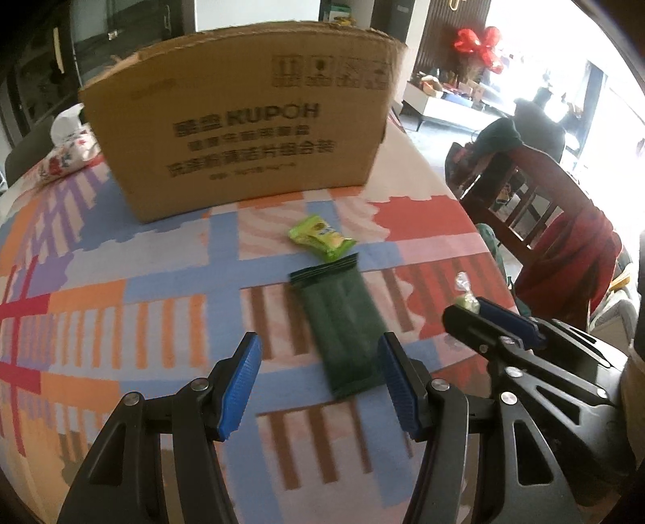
- Can I get the width of the dark green snack packet located at (343, 330) in centimetres? Tell me briefly.
- Just about 4.5 cm.
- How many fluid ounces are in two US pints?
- 32 fluid ounces
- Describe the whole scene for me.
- A table covered with a colourful patterned cloth holds a cardboard box, a dark green packet, a small lime-green packet and a pack of tissues. Black gripper jaws with blue tips reach in from the bottom, and another black gripper is at the right. Behind the table are a wooden chair with a red cloth on it and a bright area with red balloons.
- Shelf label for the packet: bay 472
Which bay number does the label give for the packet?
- Bay 472
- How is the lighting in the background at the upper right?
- It is very bright and washed out.
